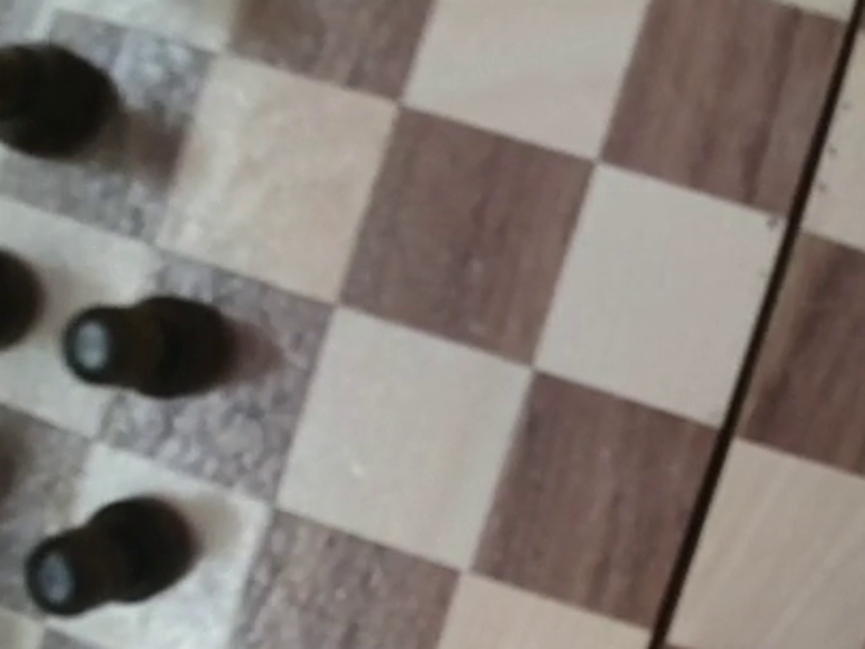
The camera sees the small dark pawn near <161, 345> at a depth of 143 mm.
